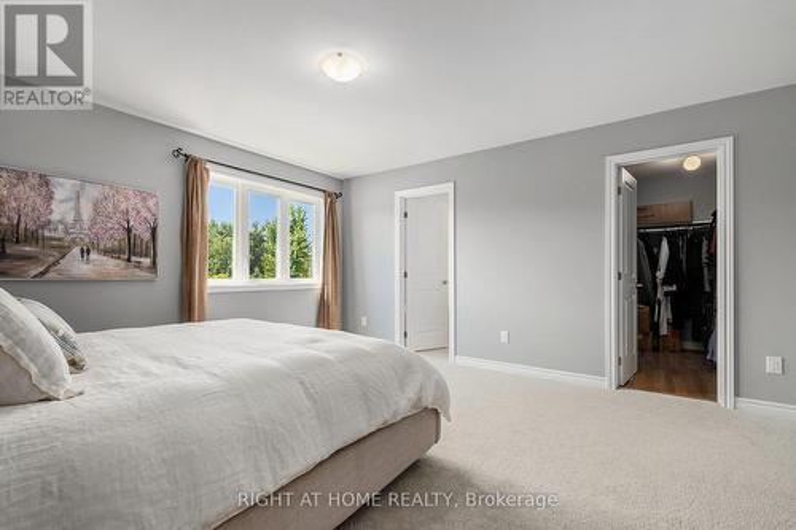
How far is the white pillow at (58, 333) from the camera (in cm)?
152.4
